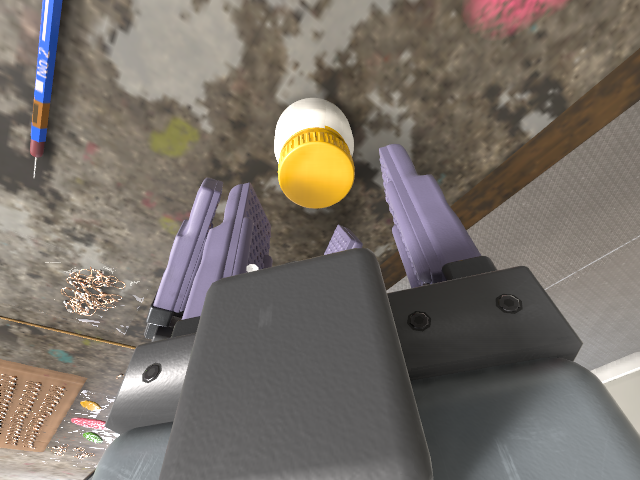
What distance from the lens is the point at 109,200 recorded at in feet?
0.752

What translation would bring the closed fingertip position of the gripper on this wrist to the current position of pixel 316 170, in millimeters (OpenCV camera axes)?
(-2, -11, 6)

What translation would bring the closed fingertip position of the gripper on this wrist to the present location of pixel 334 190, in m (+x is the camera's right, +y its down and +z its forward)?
(0.007, -0.002, 0.015)

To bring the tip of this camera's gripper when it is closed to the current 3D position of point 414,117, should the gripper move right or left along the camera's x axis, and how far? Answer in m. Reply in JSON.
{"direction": "right", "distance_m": 0.058}

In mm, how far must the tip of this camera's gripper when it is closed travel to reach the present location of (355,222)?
103

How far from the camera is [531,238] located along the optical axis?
1.431 metres

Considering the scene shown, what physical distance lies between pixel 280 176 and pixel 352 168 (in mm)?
36

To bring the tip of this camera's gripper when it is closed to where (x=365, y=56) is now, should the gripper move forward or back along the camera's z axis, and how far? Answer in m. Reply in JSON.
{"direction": "forward", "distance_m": 0.022}

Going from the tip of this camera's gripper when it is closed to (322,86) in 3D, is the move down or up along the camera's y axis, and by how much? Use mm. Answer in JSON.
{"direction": "up", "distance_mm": 64}

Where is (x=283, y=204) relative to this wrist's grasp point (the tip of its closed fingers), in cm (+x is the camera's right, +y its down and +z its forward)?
(-2.7, -0.2, 8.4)

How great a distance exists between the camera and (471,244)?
0.298 ft

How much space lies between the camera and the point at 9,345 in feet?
1.106

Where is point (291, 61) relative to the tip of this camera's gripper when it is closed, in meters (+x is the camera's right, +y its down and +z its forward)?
(-0.016, -0.073, 0.022)

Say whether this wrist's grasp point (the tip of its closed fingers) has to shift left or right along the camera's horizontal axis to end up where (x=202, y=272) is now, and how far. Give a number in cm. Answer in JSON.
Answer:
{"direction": "left", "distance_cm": 4.0}

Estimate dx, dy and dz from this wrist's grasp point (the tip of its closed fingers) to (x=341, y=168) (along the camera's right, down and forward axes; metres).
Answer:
(0.010, -0.012, 0.006)

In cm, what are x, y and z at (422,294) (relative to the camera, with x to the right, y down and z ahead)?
(2.2, 1.2, 7.2)

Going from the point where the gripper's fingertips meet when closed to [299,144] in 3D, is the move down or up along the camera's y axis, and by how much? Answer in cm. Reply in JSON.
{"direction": "up", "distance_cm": 2.1}

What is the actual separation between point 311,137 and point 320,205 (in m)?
0.037

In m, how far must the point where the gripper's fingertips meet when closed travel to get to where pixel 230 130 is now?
0.083

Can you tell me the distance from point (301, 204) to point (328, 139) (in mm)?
37
